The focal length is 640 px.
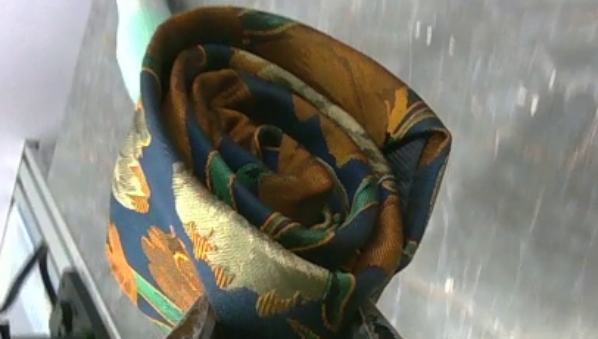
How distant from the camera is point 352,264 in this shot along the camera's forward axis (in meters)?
0.127

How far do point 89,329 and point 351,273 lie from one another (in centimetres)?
43.3

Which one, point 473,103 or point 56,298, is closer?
point 473,103

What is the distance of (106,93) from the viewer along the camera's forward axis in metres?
0.540

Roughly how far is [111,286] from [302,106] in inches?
15.37

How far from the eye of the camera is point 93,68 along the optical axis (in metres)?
0.569

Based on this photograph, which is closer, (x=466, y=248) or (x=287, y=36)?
(x=287, y=36)

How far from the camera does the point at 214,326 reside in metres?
0.121

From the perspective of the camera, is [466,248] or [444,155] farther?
[466,248]

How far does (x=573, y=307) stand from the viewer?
20.8 cm

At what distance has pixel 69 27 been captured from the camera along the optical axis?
2.176ft

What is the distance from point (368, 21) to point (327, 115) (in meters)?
0.161

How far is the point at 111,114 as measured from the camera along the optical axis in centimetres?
52.8

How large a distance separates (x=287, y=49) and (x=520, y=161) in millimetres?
110

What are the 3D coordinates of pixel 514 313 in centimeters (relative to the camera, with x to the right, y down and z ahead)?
(7.7, 5.2, 22.4)

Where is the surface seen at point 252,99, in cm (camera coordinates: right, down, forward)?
(-1.1, -1.6, 15.4)

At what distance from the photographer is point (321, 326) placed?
0.403 ft

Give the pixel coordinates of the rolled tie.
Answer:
(276,198)
